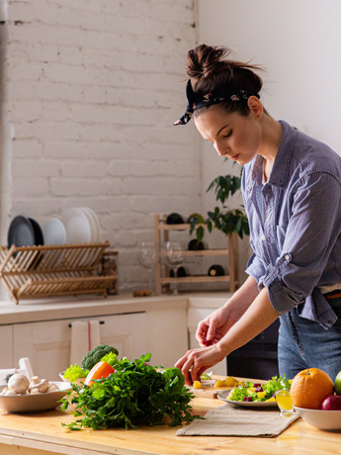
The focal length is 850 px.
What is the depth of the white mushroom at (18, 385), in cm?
196.5
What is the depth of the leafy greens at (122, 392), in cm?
176.6
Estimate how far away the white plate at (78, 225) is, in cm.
411.3
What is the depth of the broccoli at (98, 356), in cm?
215.4
